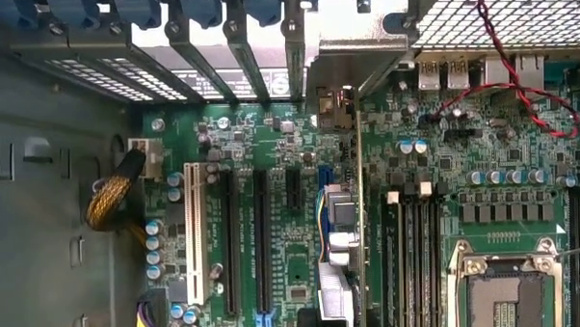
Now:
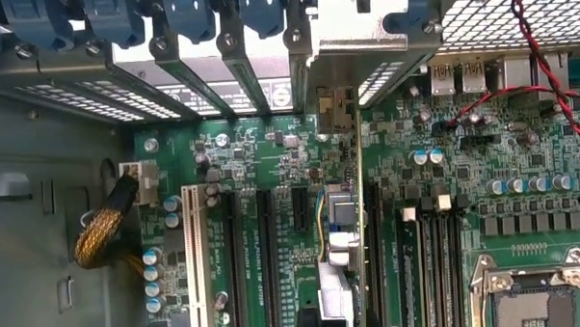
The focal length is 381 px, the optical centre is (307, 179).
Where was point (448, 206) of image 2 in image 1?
[429, 192]
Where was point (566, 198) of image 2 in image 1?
[541, 191]
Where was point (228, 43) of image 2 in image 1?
[233, 30]
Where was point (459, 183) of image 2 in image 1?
[441, 173]
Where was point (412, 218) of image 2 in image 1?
[395, 201]
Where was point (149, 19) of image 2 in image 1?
[166, 5]
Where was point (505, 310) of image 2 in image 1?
[478, 292]
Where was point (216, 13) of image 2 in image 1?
[223, 3]
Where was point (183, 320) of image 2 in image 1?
[180, 288]
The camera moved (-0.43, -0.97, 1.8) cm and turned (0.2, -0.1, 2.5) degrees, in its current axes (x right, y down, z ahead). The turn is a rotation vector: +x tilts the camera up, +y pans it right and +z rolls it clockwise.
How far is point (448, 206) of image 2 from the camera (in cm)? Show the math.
Match in image 1: (429, 192)
Lens distortion: small
With the camera's turn undone = (429, 192) rotated by (-0.2, 0.1, -2.5) degrees = (430, 188)
Shift in x = 430 - 448 = -18 px
Pixels from centre = 430 - 307 = 123 px
Depth = (focal length * move right - pixels from centre * move ahead) / shift = (381 * (-0.43) - 123 * 1.8) / (-18) = (-163.83 - 221.4) / (-18) = -385.23 / (-18) = 21.4 cm
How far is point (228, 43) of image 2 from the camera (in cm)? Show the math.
Match in image 1: (233, 30)
Lens distortion: small
With the camera's turn undone = (233, 30) rotated by (-0.2, 0.1, -2.5) degrees = (227, 35)
Shift in y = 35 - 43 = -8 px, too small to triangulate
Depth by eye ~ 11.4 cm
